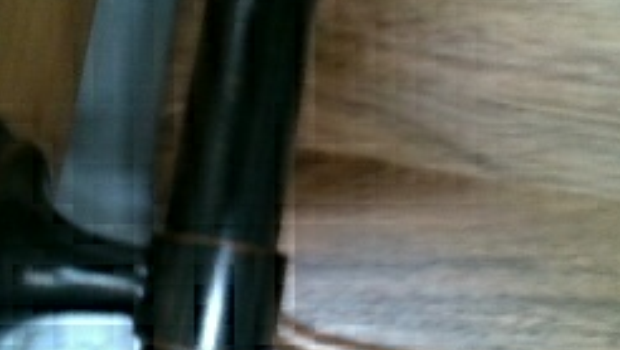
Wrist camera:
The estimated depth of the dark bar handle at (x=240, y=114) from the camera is 12.6 centimetres.
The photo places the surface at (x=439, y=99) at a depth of 21.2 centimetres.
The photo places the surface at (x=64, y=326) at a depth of 21.9 centimetres.
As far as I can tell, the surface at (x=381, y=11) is 21.4 centimetres from the camera.
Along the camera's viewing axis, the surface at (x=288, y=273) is 20.6 centimetres out.
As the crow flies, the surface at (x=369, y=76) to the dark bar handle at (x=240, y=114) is 9.1 centimetres.
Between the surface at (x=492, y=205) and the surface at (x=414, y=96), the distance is 3.5 centimetres.
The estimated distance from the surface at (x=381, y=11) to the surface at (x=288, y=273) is 7.6 centimetres.
